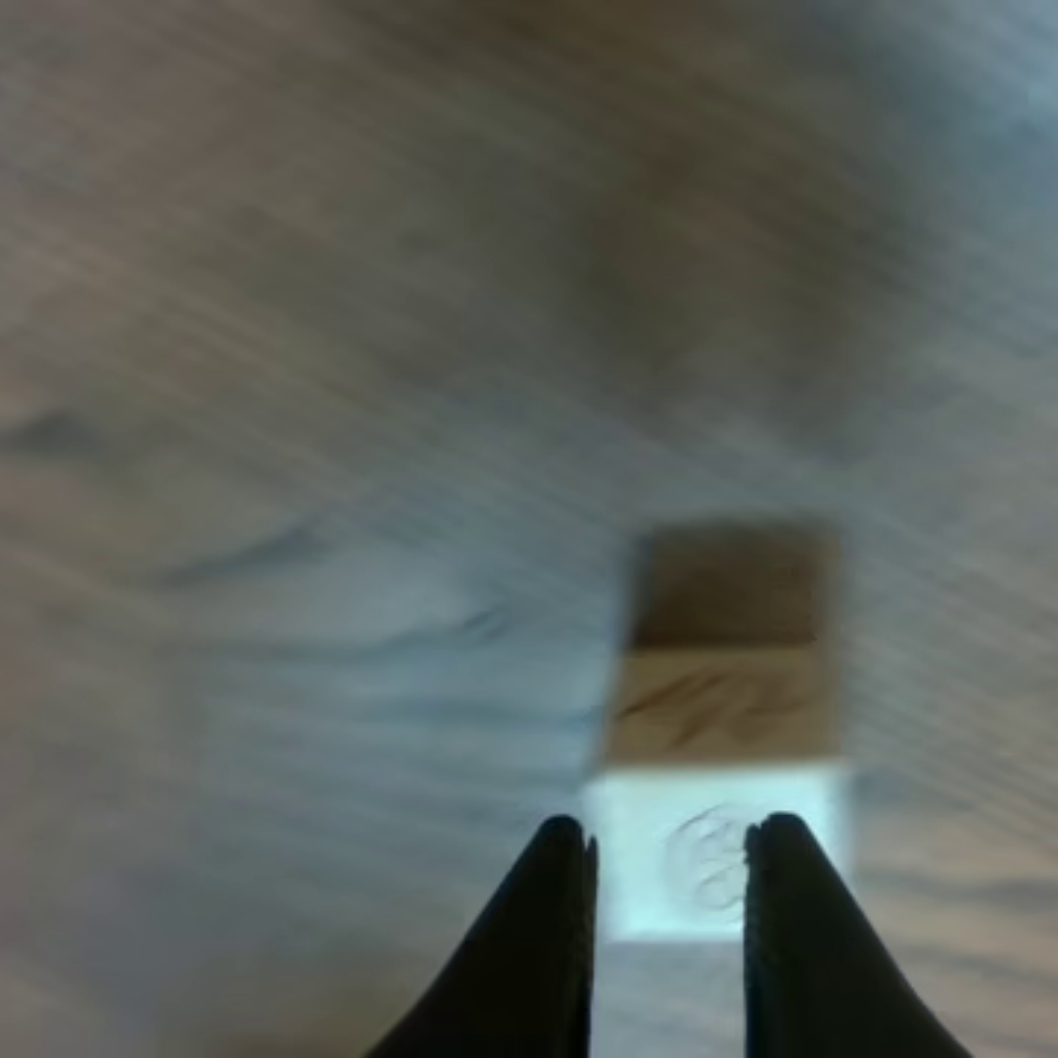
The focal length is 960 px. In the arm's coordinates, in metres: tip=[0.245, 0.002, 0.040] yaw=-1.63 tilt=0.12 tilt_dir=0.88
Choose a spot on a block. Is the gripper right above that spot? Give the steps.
Block: pixel (721, 750)
Spot straight below the gripper: (678, 668)
Gap right in the picture: about 0.006 m
Gap up in the picture: about -0.005 m
Picture right, in the arm's axes = (cos(yaw), sin(yaw)) = (cos(-1.63), sin(-1.63)) = (-0.059, -0.998)
Picture up, in the arm's axes = (-sin(yaw), cos(yaw)) = (0.998, -0.059)
Move = gap right * picture right + gap up * picture up = 0.006 * (-0.059, -0.998) + (-0.005) * (0.998, -0.059) = (-0.005, -0.006) m
New position = tip + move = (0.245, 0.002) + (-0.005, -0.006) = (0.240, -0.004) m
Distance to move = sqrt((-0.005)^2 + (-0.006)^2) = 0.008 m
Lined up (within 0.02 m)? 0.008 < 0.02, so yes
